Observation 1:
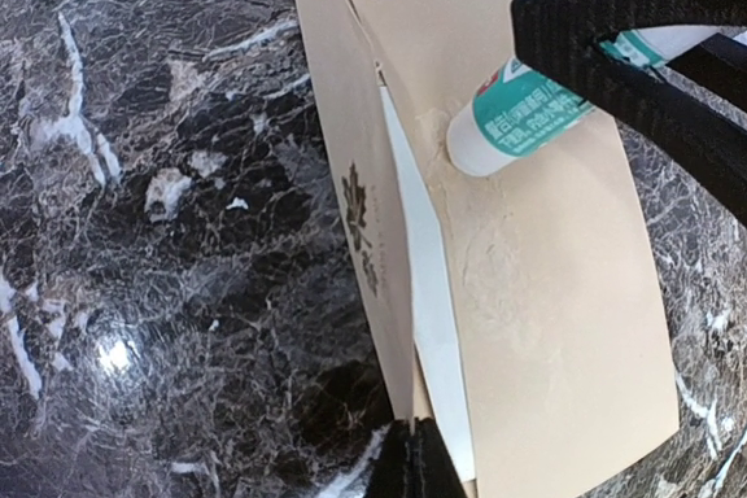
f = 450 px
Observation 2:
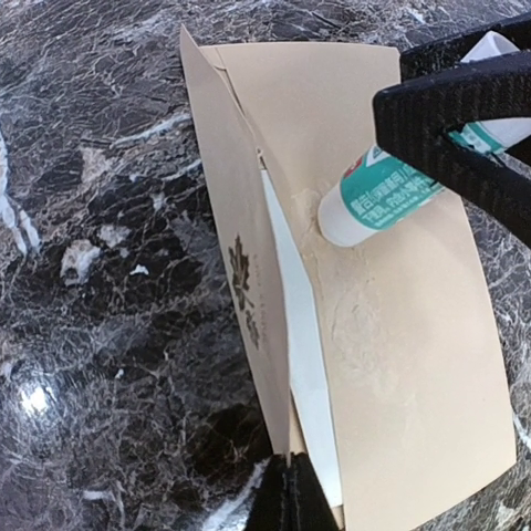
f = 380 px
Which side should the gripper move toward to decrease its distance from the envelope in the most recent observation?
right
